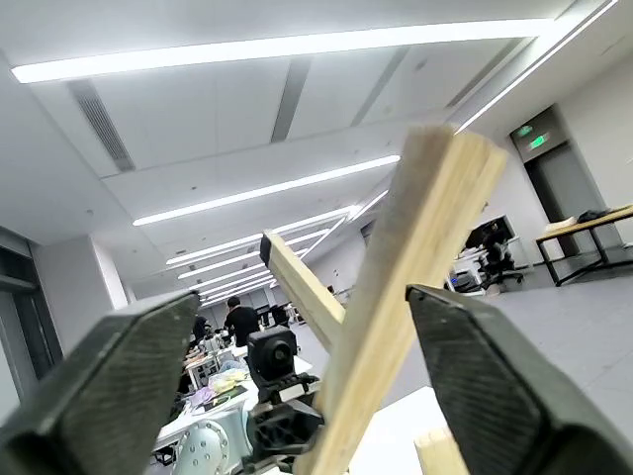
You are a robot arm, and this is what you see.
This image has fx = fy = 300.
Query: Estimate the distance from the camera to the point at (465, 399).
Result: 6.6 centimetres
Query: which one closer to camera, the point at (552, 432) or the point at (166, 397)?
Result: The point at (552, 432)
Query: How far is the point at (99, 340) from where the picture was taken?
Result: 6.3 centimetres
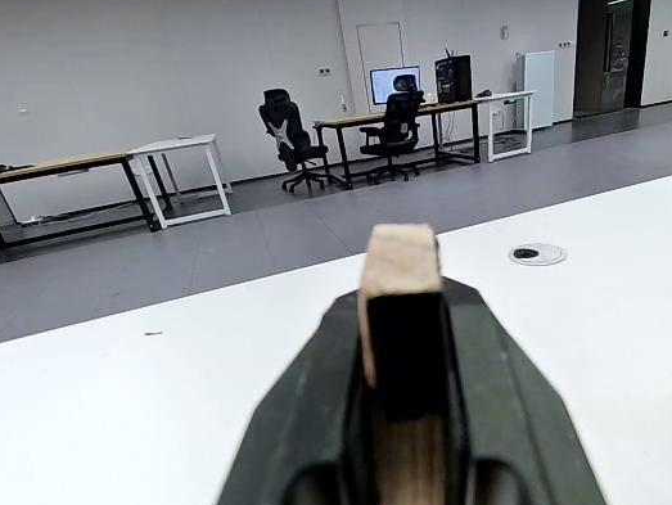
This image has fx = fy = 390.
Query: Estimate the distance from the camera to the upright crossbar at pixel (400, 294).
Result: 6.3 centimetres
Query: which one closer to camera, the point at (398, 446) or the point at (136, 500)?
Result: The point at (398, 446)
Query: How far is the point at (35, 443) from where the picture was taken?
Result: 29.3 centimetres
